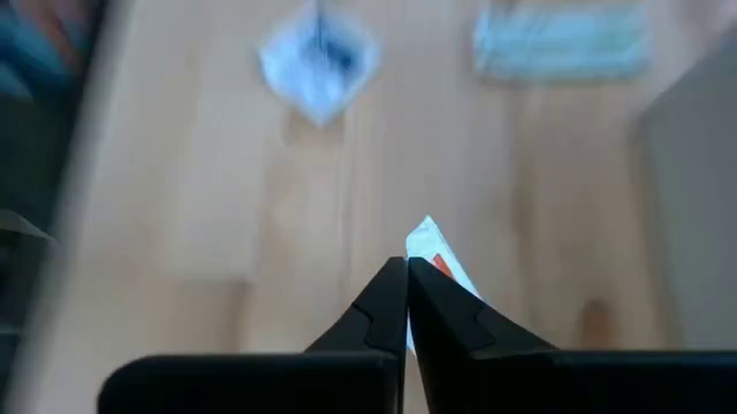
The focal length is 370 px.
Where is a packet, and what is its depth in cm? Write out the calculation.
Pixel: (317, 58)
Edges: (283, 99), (352, 21)
Size in pixels = sqrt((352 - 283)^2 + (99 - 21)^2) = 104 px
Real size: about 5.9 cm
Depth = focal length * real size / size in pixels = 370 * 5.9 / 104 = 21.0 cm
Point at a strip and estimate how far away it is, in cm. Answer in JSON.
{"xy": [557, 41], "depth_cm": 20.0}
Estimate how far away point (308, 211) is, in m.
0.181
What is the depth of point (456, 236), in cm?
17.6
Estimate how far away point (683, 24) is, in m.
0.203
